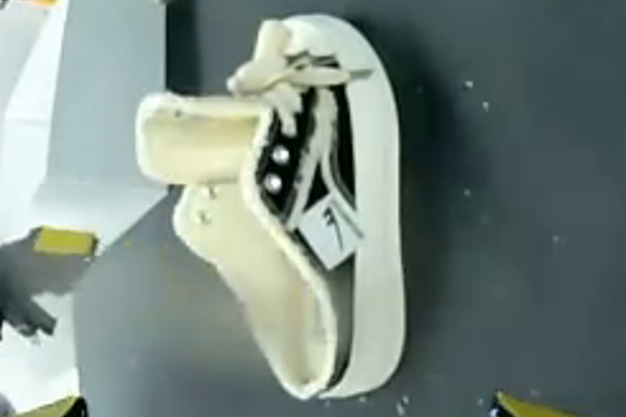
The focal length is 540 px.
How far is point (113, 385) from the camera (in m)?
0.65
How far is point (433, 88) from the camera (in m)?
0.32
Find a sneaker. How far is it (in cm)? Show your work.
Position in the image: (295, 213)
Opposite edges: (232, 75), (403, 342)
Span in pixels = √((403 - 232)² + (342 - 75)²) = 317 px
Actual span ≈ 18.8 cm
Distance from the camera = focal length × actual span / span in pixels = 540 × 18.8 / 317 = 32.0 cm
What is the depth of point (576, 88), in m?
0.24
